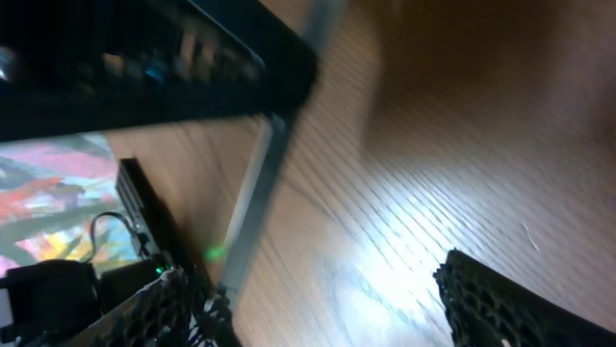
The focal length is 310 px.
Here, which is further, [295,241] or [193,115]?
[295,241]

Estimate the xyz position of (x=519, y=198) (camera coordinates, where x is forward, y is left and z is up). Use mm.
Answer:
(146, -101, -12)

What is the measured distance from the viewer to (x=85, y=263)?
1.076 ft

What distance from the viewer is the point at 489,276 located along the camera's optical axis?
7.5cm

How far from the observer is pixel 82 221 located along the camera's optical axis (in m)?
0.957

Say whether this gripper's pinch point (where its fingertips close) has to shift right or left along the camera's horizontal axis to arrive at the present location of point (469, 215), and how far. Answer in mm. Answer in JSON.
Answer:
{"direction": "right", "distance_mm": 86}

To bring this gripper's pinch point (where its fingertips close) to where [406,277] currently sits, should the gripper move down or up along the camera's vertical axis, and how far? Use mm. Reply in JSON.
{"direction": "down", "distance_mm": 29}

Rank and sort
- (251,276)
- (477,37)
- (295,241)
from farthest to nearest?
(251,276)
(295,241)
(477,37)

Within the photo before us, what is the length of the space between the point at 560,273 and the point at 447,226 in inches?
2.00

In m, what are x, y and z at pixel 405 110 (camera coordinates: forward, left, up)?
(0.179, -0.058, 0.035)

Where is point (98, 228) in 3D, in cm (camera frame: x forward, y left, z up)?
(101.5, 67.6, -18.7)

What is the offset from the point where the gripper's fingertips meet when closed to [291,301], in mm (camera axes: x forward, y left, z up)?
(171, 12, -75)

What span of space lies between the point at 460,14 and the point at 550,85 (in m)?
0.054

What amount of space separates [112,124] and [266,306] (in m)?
0.260

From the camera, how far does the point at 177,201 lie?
39.5cm

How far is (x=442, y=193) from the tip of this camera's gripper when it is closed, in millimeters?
109

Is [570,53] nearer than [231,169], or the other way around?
[570,53]

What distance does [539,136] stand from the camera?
5.43 inches

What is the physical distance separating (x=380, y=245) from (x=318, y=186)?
6.2 cm

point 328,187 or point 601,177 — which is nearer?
point 601,177

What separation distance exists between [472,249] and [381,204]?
0.182 feet

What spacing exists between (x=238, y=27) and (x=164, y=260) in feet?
1.212

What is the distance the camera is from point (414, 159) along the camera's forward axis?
179 millimetres

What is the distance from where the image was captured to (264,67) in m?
0.071

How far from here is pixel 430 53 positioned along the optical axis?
0.545 feet

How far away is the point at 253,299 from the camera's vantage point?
30.4 centimetres

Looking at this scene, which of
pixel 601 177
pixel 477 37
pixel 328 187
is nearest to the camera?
pixel 601 177
